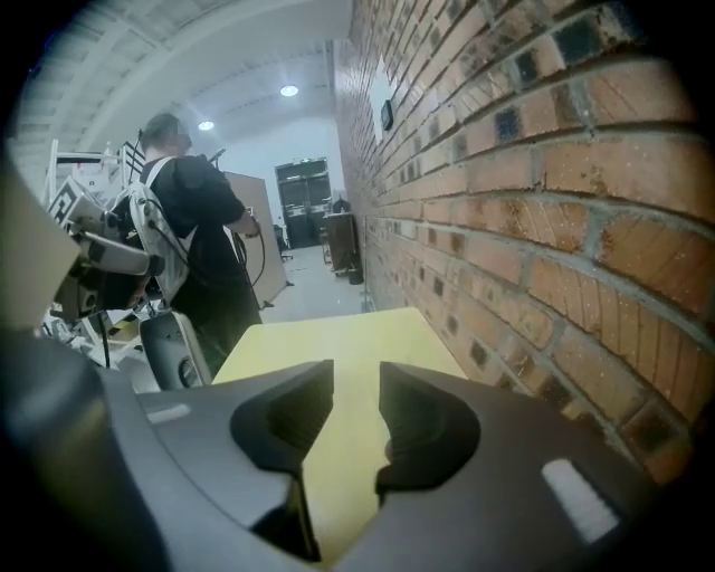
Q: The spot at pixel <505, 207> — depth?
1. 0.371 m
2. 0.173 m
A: 2
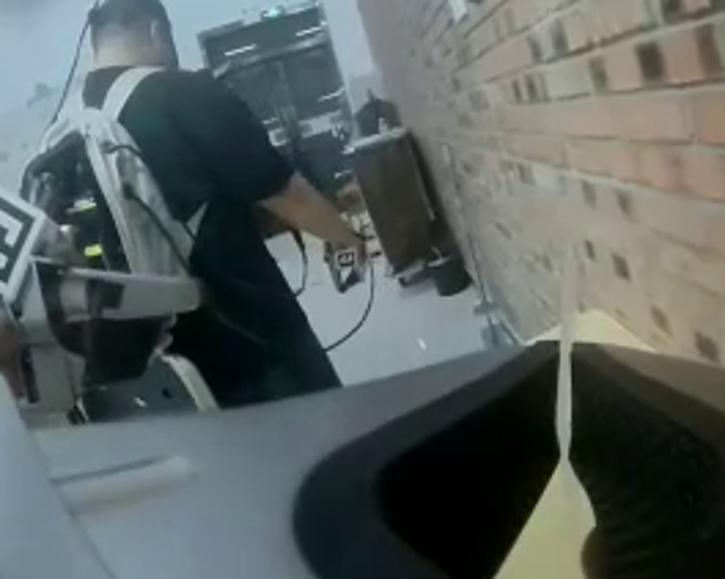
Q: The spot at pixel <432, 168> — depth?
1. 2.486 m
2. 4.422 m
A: 1
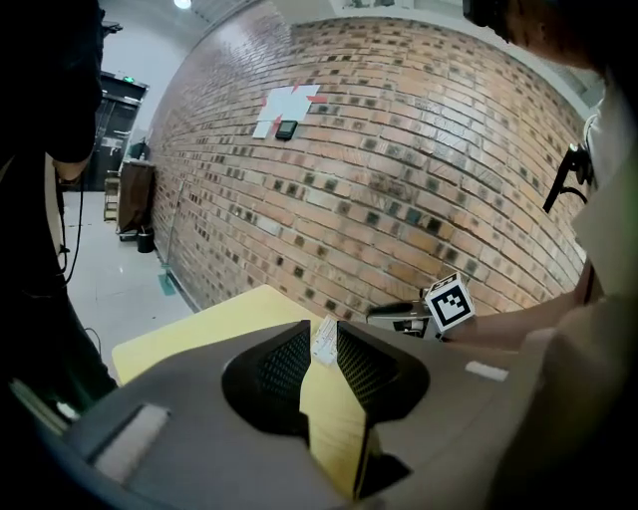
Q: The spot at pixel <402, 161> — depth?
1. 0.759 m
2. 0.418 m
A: 2
